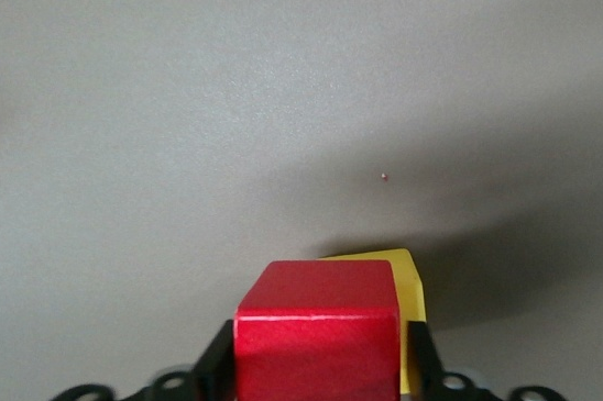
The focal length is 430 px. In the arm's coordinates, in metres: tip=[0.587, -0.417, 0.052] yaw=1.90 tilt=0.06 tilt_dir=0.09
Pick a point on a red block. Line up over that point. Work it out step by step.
Red block: pixel (318, 358)
Spot straight below the gripper: (325, 341)
Gap right in the image ≈ 0.001 m
Gap up in the image ≈ 0.015 m (measured in the arm's xy plane; from this camera angle, the point appears below the landing spot)
Image right, in the arm's axes = (cos(yaw), sin(yaw)) = (cos(1.90), sin(1.90)) = (-0.323, 0.946)
Image up, in the arm's axes = (-sin(yaw), cos(yaw)) = (-0.946, -0.323)
Move = gap right · image right + gap up · image up = 0.001 · (-0.323, 0.946) + 0.015 · (-0.946, -0.323) = (-0.015, -0.004) m
Goal = tip + move = (0.587, -0.417) + (-0.015, -0.004) = (0.572, -0.421) m
Distance to move = √((-0.015)² + (-0.004)²) = 0.016 m
Lined up before the move (within 0.02 m)? 0.016 < 0.02, so yes
